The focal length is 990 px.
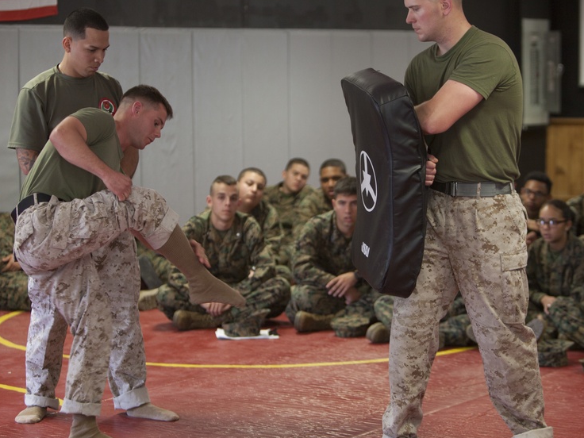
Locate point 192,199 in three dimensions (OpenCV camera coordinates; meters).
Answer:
(-0.95, -0.18, 9.42)

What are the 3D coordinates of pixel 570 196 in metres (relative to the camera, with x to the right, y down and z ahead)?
(3.42, -0.28, 12.04)

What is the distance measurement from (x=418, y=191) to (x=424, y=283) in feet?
1.24

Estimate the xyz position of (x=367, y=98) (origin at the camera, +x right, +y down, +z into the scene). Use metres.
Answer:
(0.28, -0.44, 3.60)

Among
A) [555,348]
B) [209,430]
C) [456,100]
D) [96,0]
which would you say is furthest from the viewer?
[96,0]

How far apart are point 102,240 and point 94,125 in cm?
47

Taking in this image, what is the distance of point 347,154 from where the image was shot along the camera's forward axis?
10.1 metres

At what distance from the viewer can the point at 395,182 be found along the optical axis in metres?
3.59

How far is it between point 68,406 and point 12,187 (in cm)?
496

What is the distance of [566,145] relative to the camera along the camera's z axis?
1198cm

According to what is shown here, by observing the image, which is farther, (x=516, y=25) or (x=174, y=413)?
(x=516, y=25)

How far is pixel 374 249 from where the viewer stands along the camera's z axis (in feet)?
12.4

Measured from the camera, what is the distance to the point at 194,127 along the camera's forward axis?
9411 millimetres

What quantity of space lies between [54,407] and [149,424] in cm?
45

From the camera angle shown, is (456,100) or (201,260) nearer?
(456,100)

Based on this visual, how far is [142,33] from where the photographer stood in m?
9.04

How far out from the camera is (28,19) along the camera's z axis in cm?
852

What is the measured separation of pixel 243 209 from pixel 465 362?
106 inches

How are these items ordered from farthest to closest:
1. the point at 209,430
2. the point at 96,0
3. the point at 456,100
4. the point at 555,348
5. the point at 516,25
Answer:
the point at 516,25
the point at 96,0
the point at 555,348
the point at 209,430
the point at 456,100

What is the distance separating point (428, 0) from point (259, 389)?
2338 mm

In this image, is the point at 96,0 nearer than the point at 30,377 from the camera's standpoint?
No

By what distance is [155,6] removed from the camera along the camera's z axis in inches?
360

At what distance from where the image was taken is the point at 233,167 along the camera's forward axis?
9.61m
